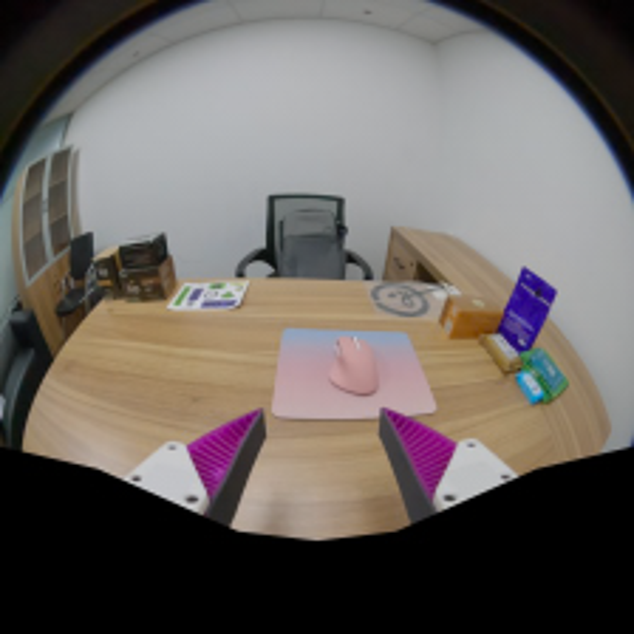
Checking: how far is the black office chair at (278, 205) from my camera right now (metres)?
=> 1.24
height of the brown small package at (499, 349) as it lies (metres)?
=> 0.04
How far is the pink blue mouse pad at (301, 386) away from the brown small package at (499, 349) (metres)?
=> 0.42
